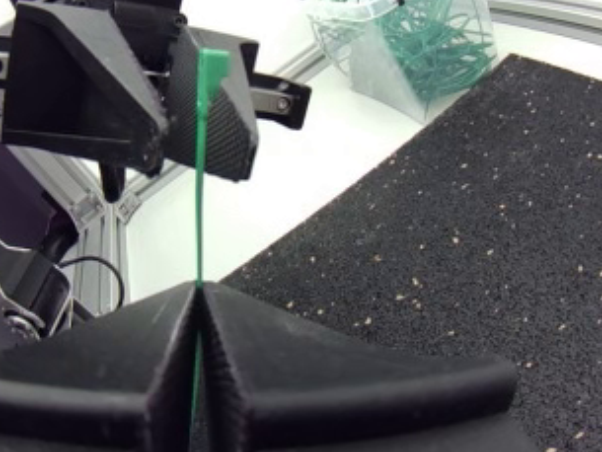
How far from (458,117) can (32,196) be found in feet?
8.384

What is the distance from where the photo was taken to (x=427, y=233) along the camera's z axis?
1.291 ft

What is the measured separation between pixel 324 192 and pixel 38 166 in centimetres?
49.9

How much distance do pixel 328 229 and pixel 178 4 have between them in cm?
32.3

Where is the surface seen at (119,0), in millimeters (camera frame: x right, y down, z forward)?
(-71, -91, 154)

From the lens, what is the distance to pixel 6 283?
14.60 inches

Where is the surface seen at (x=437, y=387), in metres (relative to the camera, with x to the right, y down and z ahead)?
(0.014, 0.016, 0.042)

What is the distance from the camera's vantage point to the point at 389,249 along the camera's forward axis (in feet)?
1.328

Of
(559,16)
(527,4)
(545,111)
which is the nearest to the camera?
(545,111)

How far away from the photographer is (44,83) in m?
0.119

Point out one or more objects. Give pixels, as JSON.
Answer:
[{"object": "transparent bin", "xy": [401, 28]}]

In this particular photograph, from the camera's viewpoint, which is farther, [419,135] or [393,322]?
[419,135]

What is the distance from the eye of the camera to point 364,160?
1.746 feet

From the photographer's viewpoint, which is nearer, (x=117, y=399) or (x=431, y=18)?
(x=117, y=399)

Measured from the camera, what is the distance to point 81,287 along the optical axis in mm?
592

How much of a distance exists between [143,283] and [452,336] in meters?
0.429

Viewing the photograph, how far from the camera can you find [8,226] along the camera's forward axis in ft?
6.740

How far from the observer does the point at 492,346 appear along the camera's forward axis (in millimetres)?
292
